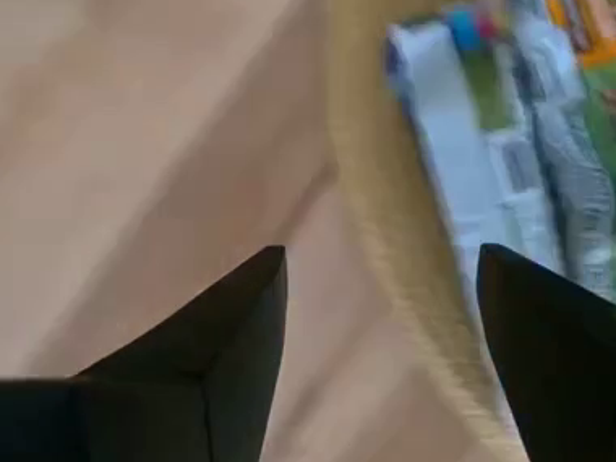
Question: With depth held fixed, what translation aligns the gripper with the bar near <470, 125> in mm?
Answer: Right 26 millimetres / up 19 millimetres

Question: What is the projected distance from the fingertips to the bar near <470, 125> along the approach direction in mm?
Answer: About 38 millimetres

